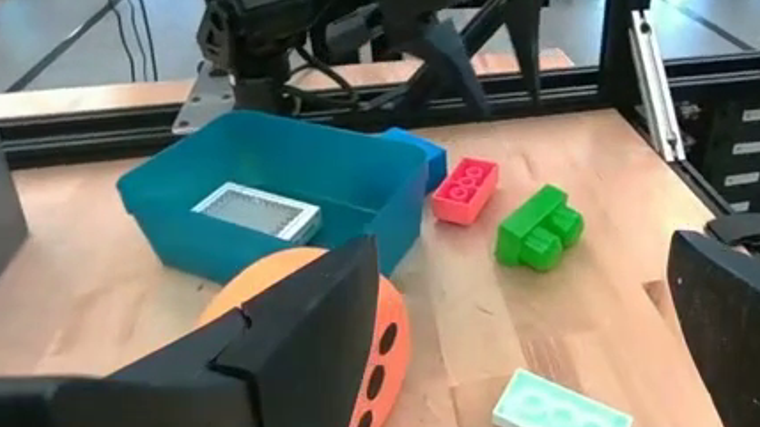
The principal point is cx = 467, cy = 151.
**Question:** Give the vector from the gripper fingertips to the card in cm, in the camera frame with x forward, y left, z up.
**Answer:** (30.4, 16.2, -2.2)

